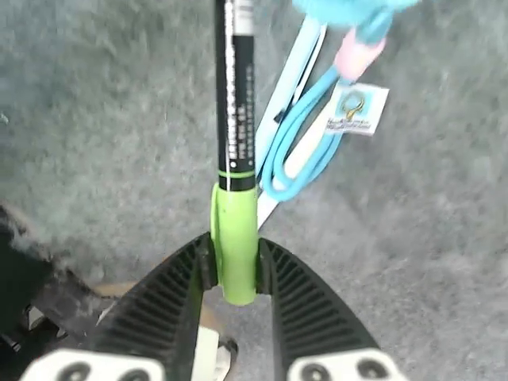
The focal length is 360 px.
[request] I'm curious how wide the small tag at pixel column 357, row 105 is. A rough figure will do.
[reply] ~3 cm
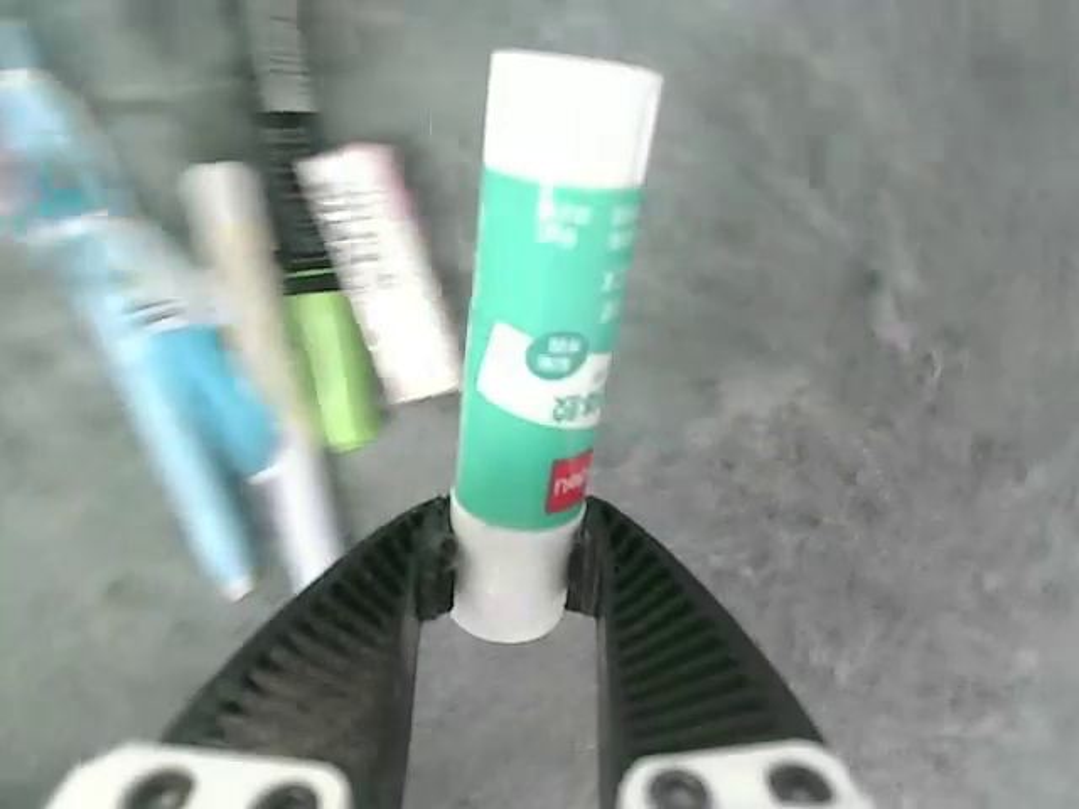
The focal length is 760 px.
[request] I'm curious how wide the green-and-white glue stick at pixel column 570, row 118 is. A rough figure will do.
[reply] ~2 cm
